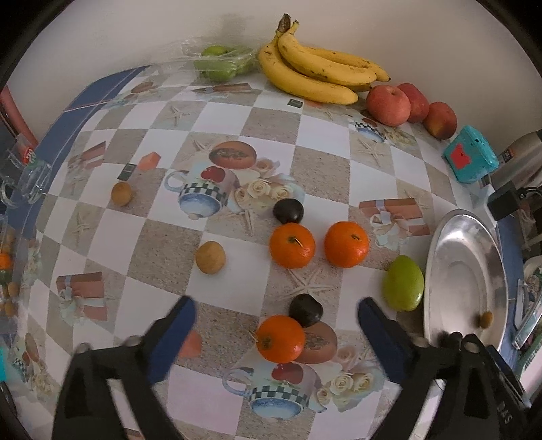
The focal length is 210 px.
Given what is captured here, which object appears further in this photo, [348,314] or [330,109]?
[330,109]

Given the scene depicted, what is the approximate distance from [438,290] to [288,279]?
184 mm

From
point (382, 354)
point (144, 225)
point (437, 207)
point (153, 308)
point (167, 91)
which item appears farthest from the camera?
point (167, 91)

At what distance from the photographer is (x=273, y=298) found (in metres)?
0.171

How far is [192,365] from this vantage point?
0.142 m

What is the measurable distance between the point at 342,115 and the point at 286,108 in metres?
0.084

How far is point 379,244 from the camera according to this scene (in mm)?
196

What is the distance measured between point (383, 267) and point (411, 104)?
299 mm

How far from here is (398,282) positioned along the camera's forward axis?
0.156 meters

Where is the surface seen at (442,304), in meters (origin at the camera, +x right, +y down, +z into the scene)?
(0.202, 0.080, 0.179)

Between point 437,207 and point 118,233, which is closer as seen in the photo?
point 118,233

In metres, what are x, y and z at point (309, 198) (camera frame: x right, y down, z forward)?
(0.035, -0.040, 0.205)

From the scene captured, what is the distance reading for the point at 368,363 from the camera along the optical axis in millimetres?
155

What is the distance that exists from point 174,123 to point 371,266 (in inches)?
11.57

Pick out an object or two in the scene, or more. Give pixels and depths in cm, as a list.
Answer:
- patterned table (162, 244): 17.6 cm

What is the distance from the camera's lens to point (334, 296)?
0.176 m

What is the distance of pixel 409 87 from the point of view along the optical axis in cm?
24.2

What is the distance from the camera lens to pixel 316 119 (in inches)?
9.57
